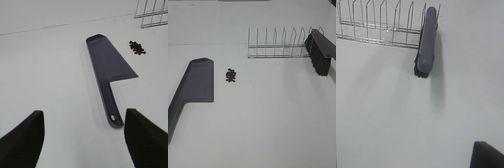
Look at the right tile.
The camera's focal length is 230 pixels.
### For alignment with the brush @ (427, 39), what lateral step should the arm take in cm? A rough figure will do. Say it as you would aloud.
six centimetres right

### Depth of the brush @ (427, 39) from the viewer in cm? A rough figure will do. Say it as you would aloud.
forty-six centimetres

